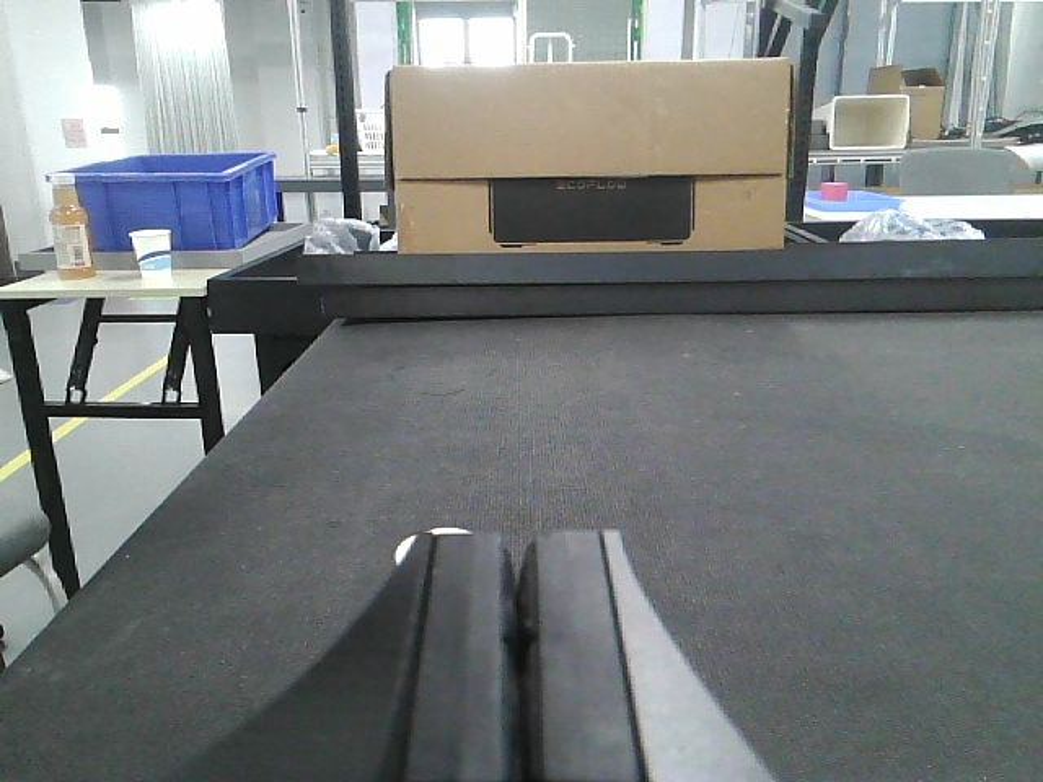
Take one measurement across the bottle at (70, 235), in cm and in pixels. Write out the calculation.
Real span ≈ 19.6 cm
Edge pixels: (61, 172), (77, 279)
Span in the image = sqrt((77 - 61)^2 + (279 - 172)^2) = 108 px
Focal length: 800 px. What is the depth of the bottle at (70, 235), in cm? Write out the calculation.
Depth = focal length * real span / span in the image = 800 * 19.6 / 108 = 145.2 cm
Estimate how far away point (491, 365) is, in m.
0.787
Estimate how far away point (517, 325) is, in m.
0.916
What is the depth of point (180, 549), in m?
0.467
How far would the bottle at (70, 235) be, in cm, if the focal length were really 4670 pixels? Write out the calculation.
Depth = focal length * real span / span in the image = 4670 * 19.6 / 108 = 847.5 cm
